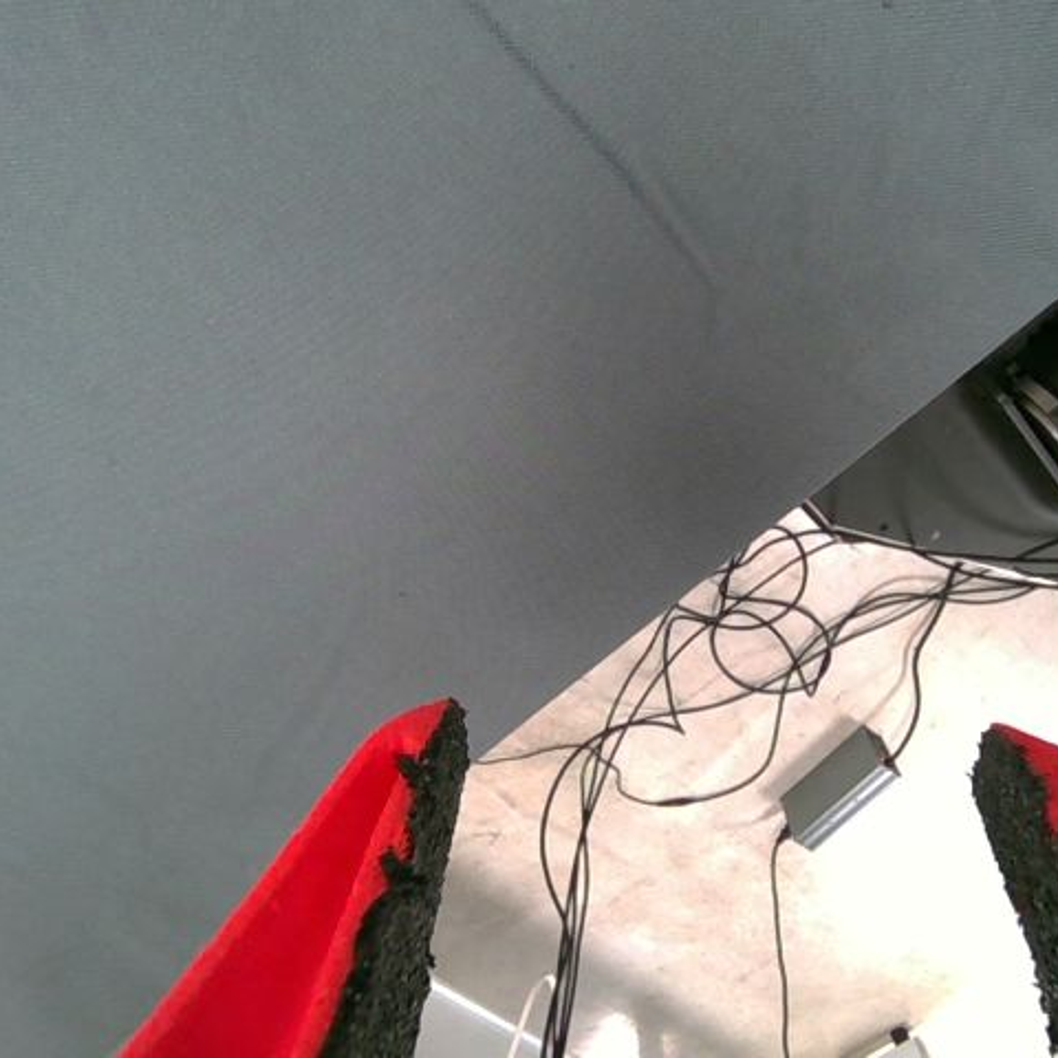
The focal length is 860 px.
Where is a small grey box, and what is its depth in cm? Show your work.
Location: (845, 781)
Edges: (789, 829), (885, 745)
Apparent size = √((885 - 789)² + (829 - 745)²) = 128 px
Real size ≈ 22.2 cm
Depth = focal length × real size / apparent size = 860 × 22.2 / 128 = 149.2 cm
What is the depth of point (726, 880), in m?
1.599
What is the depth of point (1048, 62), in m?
0.205
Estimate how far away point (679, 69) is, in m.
0.198
